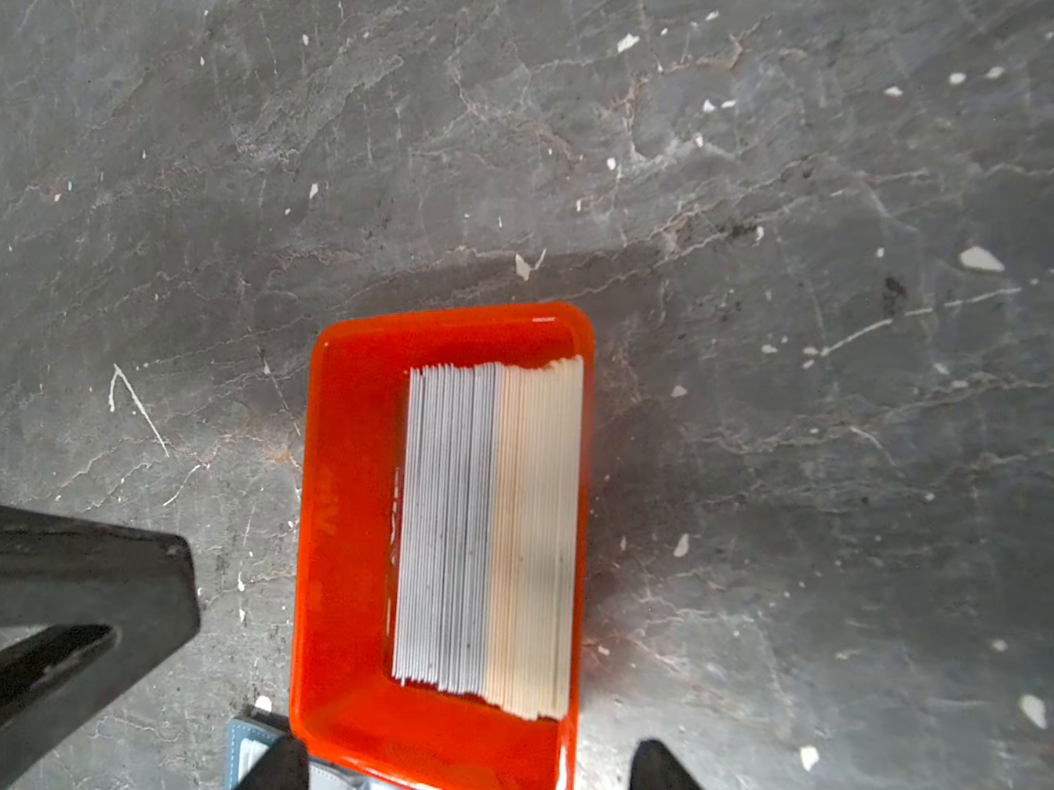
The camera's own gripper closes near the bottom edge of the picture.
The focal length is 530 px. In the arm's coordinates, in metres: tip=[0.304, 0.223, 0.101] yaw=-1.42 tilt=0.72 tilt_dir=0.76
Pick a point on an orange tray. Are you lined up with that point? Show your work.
Orange tray: pixel (368, 733)
Spot straight below the gripper: (541, 691)
Error right in the picture ≈ -0.063 m
Error up in the picture ≈ -0.024 m
Picture right, in the arm's axes = (cos(yaw), sin(yaw)) = (cos(-1.42), sin(-1.42)) = (0.150, -0.989)
Picture up, in the arm's axes = (-sin(yaw), cos(yaw)) = (0.989, 0.150)
Move = error right × picture right + error up × picture up = -0.063 × (0.150, -0.989) + (-0.024) × (0.989, 0.150) = (-0.033, 0.059) m
New position = tip + move = (0.304, 0.223) + (-0.033, 0.059) = (0.271, 0.282) m
Length of the move = √((-0.033)² + 0.059²) = 0.068 m
Lined up (within 0.02 m)? 0.068 ≥ 0.02, so no
